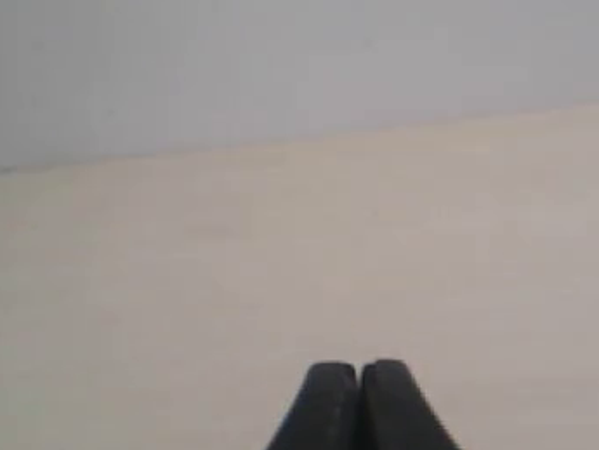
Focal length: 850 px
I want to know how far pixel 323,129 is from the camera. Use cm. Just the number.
70.3
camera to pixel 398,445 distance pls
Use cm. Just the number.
9.2
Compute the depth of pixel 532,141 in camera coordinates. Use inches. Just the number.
26.0
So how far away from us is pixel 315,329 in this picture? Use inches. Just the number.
18.7
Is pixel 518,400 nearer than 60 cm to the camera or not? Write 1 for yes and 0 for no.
1
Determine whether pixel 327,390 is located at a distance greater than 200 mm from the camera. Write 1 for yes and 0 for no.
0
